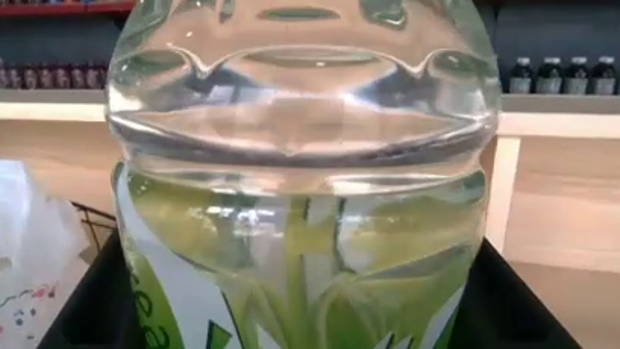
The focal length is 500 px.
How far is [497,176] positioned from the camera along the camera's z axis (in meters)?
0.465

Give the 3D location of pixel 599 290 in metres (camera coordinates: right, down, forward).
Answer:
(0.285, 0.116, 0.521)

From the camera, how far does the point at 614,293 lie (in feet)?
1.690

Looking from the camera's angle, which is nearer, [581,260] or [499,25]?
[581,260]

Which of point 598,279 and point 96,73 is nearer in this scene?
point 598,279

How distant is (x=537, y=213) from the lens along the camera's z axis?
54.9 centimetres

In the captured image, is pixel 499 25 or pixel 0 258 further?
pixel 499 25

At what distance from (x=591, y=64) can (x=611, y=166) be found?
148.5 cm

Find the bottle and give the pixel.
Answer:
[299, 199]

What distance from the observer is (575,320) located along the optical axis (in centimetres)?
46.6

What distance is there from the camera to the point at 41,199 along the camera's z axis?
419mm

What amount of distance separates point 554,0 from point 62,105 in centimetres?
171.7

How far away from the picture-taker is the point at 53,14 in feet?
6.448

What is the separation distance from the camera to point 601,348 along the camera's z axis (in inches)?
16.95

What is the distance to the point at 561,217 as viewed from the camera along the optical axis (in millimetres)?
548

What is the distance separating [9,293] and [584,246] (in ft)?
1.786

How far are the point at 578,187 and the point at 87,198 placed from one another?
0.600m

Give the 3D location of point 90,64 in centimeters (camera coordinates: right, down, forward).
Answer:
(-86.4, -43.3, 191.1)
